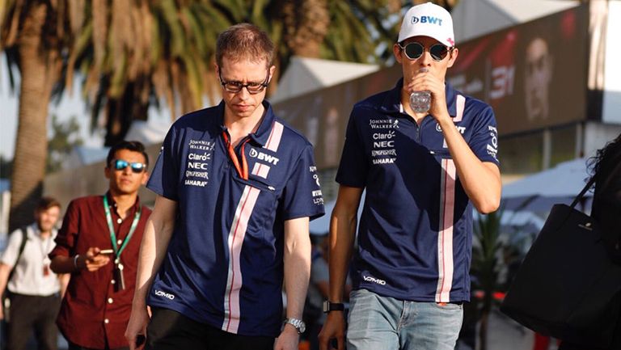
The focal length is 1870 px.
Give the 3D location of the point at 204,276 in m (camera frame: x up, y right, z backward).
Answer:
(-0.38, -0.40, -7.05)

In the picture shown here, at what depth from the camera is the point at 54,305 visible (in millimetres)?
18651

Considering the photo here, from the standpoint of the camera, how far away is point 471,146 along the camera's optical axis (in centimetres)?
708

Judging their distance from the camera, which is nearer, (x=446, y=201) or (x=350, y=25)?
(x=446, y=201)

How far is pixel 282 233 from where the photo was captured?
736 centimetres

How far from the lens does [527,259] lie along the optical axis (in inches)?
261

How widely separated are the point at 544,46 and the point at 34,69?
780 inches

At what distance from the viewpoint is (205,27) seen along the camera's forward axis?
4691cm

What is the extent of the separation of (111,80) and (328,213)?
23.8 meters

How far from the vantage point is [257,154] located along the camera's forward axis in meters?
7.22

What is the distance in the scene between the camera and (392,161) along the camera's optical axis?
712 cm

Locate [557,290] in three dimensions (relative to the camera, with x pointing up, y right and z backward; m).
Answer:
(-0.39, 0.84, -6.36)

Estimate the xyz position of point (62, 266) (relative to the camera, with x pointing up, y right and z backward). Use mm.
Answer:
(-546, -1480, -11174)

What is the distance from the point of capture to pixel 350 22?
54.1m

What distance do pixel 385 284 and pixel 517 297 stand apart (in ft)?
1.99

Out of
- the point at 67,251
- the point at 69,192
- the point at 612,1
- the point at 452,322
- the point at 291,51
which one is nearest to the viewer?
the point at 452,322

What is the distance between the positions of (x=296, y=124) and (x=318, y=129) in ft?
6.65

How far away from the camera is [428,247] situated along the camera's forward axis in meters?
6.96

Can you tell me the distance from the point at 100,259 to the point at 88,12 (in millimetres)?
31881

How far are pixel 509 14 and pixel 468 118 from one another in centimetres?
2188

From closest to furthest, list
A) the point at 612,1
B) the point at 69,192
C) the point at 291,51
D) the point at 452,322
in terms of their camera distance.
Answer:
the point at 452,322
the point at 612,1
the point at 291,51
the point at 69,192

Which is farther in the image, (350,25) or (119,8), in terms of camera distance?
(350,25)

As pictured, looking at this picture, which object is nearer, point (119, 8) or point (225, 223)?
point (225, 223)
